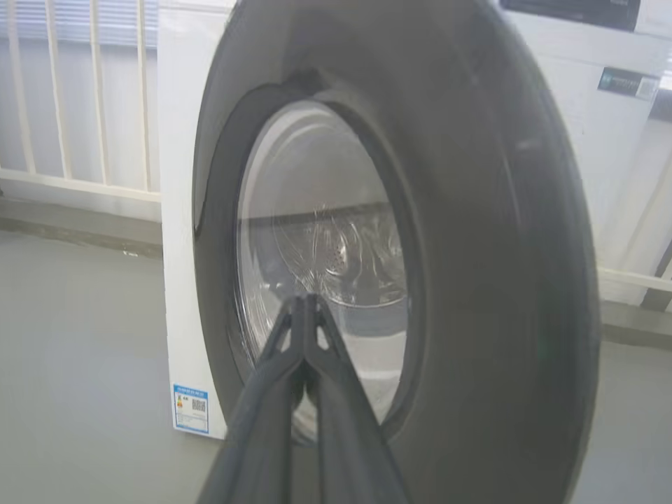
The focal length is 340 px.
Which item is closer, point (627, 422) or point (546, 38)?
point (546, 38)

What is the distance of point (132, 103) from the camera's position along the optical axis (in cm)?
115.3

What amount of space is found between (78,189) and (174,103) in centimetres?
119.4

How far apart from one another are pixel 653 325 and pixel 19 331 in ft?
6.643

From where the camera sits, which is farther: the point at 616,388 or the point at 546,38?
the point at 616,388

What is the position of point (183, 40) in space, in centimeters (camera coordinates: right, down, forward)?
(-18.6, -25.9, 39.8)

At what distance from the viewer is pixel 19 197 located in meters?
1.402

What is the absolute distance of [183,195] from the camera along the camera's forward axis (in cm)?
46.5

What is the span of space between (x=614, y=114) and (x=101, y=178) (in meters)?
1.530

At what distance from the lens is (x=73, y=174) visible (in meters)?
1.293

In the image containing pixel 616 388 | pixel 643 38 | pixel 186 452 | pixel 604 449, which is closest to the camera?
pixel 643 38

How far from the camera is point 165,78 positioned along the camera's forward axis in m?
0.413

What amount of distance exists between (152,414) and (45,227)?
1090mm

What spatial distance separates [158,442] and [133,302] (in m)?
0.545

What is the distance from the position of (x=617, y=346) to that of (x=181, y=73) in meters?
1.531

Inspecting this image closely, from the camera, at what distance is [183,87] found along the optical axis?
1.367ft

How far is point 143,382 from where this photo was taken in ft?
2.444

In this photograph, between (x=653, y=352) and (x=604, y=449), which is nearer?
(x=604, y=449)

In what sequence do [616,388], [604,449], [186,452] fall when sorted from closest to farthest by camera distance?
[186,452]
[604,449]
[616,388]

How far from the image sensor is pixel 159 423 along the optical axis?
2.159 feet

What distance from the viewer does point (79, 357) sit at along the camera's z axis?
780mm

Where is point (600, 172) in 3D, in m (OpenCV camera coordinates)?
(0.314, -0.095, 0.422)

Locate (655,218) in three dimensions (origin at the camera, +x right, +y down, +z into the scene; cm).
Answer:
(110.2, -11.5, 122.5)
